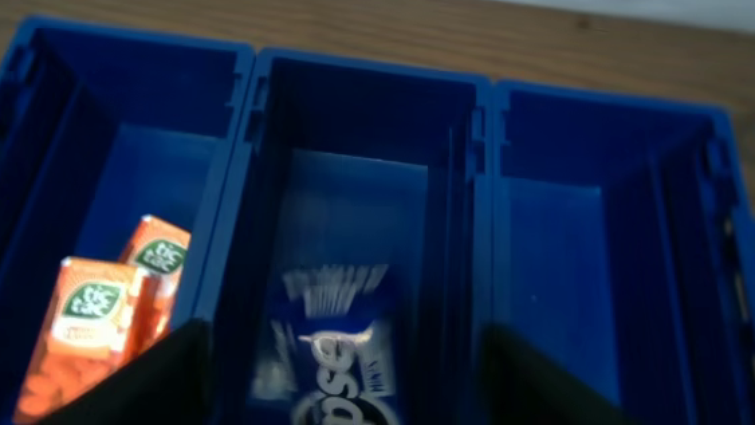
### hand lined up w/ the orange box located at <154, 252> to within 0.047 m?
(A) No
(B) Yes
A

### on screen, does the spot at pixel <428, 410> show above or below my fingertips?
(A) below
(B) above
A

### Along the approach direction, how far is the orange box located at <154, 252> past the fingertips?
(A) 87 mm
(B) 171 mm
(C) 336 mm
A

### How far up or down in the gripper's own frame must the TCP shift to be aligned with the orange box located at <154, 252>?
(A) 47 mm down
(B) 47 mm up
A

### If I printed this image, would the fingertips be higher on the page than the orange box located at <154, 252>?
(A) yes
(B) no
B

